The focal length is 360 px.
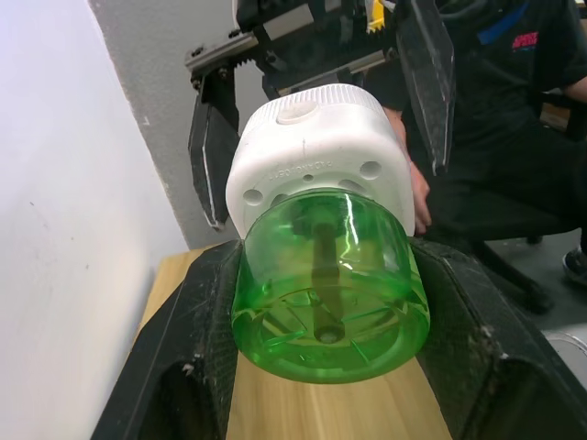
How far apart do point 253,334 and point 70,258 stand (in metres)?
0.335

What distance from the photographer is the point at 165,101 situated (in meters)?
0.571

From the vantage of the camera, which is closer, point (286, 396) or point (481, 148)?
point (286, 396)

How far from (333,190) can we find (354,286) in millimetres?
28

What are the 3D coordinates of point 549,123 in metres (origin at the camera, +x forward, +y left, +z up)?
(0.914, -0.662, 0.236)

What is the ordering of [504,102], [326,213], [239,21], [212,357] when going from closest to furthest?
[212,357], [326,213], [239,21], [504,102]

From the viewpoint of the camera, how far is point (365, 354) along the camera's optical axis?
80 mm

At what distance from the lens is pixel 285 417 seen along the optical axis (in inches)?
11.93

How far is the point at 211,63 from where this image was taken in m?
0.157

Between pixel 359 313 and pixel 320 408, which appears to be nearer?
pixel 359 313

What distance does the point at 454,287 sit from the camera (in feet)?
0.226

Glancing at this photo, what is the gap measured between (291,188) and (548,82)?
1088 millimetres

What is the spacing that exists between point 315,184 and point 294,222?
0.018 m

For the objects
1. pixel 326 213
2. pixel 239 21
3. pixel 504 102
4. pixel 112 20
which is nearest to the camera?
pixel 326 213

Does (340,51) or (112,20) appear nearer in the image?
(340,51)

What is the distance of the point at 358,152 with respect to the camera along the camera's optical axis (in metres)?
0.091

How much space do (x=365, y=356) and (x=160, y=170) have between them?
1.978ft

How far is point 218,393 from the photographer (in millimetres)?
65

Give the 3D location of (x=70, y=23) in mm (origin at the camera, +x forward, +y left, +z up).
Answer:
(467, 288, 250)

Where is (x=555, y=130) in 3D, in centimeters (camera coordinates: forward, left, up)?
(89.2, -66.0, 21.2)

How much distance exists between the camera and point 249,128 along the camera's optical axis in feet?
0.371

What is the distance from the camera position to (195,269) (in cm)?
7.9
